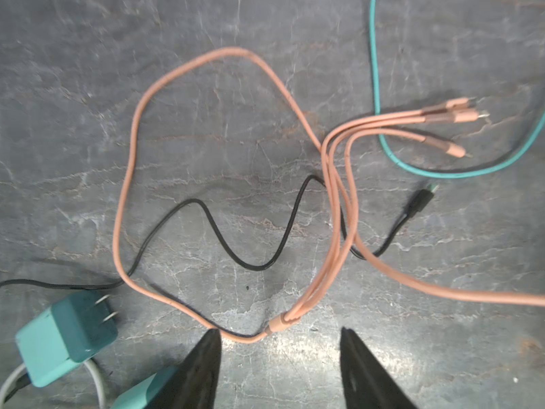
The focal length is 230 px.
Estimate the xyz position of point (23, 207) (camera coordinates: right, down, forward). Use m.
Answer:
(-0.190, 0.002, 0.181)

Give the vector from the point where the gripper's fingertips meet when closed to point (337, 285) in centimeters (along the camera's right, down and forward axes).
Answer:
(5.0, 0.9, 8.8)

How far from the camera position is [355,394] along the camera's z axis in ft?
0.242

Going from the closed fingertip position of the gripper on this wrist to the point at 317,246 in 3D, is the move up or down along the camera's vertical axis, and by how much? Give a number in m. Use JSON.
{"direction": "up", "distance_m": 0.021}

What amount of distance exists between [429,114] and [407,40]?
59 millimetres

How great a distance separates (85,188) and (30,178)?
0.041m

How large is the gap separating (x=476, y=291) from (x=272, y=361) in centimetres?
17.6

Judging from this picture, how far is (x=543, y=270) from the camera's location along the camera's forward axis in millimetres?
181

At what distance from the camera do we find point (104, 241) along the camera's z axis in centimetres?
18.2

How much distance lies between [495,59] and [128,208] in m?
0.312

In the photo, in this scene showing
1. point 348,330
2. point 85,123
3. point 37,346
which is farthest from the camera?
point 85,123

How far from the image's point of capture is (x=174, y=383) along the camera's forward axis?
64mm

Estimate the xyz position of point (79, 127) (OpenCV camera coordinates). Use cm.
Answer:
(-14.6, -5.5, 18.0)

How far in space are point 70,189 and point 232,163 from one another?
0.125 metres

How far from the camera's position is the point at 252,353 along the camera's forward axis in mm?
182

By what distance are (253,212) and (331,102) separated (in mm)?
102

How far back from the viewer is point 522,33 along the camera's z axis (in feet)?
0.583

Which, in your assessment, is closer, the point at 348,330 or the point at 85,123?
the point at 348,330

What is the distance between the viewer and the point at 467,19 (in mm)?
178

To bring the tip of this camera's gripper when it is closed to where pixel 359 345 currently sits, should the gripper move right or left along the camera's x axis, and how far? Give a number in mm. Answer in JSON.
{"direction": "right", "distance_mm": 28}

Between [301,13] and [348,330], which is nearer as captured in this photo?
[348,330]

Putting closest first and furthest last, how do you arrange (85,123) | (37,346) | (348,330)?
(348,330), (37,346), (85,123)

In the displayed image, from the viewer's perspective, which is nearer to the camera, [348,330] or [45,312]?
[348,330]

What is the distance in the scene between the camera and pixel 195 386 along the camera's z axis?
6.7 centimetres

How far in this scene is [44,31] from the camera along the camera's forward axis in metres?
0.179

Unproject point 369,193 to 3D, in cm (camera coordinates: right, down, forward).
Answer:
(7.8, -0.8, 18.0)

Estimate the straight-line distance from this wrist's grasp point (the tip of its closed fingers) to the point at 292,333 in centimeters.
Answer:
10.0
